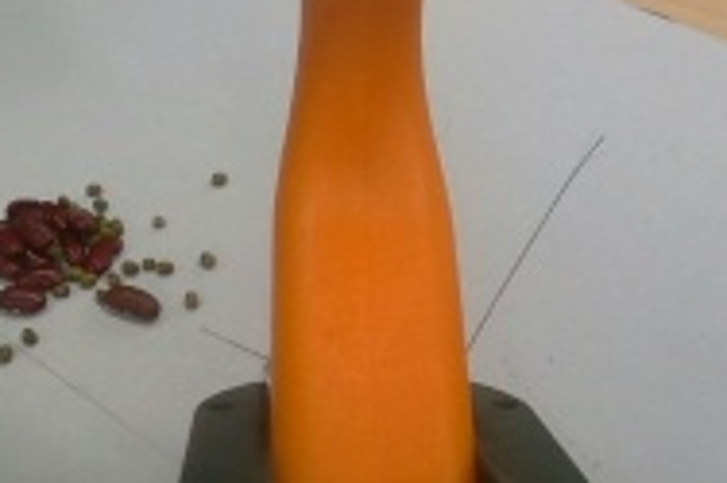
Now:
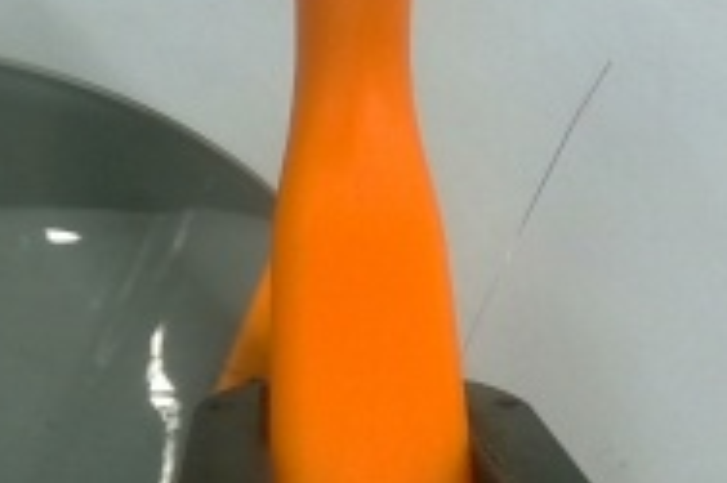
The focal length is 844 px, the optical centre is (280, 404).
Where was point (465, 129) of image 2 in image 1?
[76, 53]
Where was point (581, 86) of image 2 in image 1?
[145, 23]
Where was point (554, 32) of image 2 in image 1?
[127, 1]
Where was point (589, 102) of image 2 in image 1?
[151, 30]
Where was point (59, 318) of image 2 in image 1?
out of view
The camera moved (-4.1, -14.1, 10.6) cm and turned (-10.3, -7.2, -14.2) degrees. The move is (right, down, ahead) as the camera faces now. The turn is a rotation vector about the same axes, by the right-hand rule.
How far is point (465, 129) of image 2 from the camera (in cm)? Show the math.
In image 1: (76, 53)
Lens distortion: small
With the camera's turn undone = (76, 53) rotated by (10.3, 7.2, 14.2) degrees = (289, -163)
Parallax in y = -163 - 129 = -292 px
Pixels from centre = -163 - 404 = -567 px
Depth = (focal length * move down - pixels from centre * move ahead) / parallax = (844 * (-14.1) - (-567) * 10.6) / (-292) = (-11900.4 - (-6010.2)) / (-292) = -5890.2 / (-292) = 20.2 cm
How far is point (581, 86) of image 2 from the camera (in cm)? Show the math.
In image 1: (145, 23)
Lens distortion: small
With the camera's turn undone = (145, 23) rotated by (10.3, 7.2, 14.2) degrees = (370, -185)
Parallax in y = -185 - 86 = -271 px
Pixels from centre = -185 - 404 = -589 px
Depth = (focal length * move down - pixels from centre * move ahead) / parallax = (844 * (-14.1) - (-589) * 10.6) / (-271) = (-11900.4 - (-6243.4)) / (-271) = -5657 / (-271) = 20.9 cm
